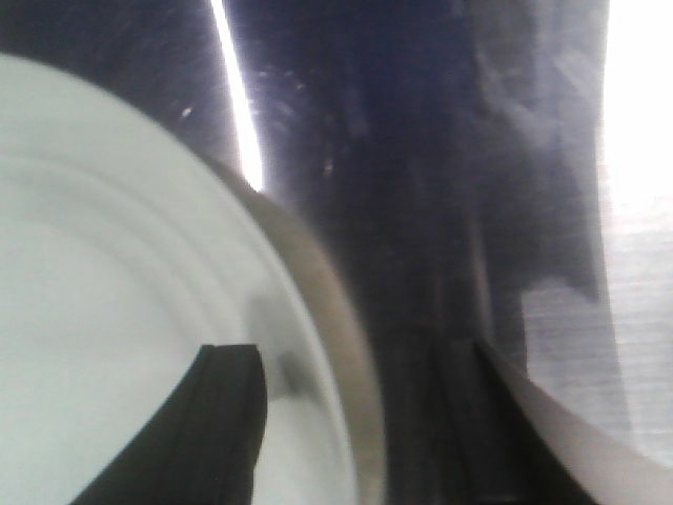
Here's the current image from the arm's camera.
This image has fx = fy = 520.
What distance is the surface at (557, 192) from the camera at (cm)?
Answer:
Approximately 13.5 centimeters.
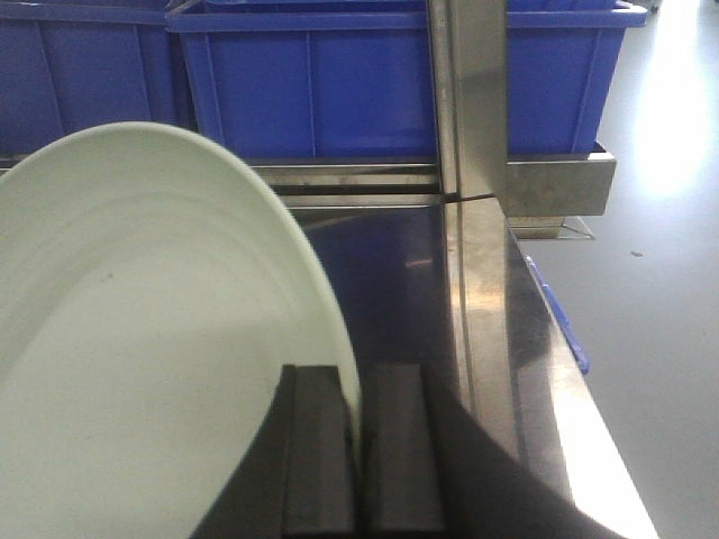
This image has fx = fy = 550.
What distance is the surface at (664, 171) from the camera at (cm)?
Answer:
Approximately 212.6 centimeters.
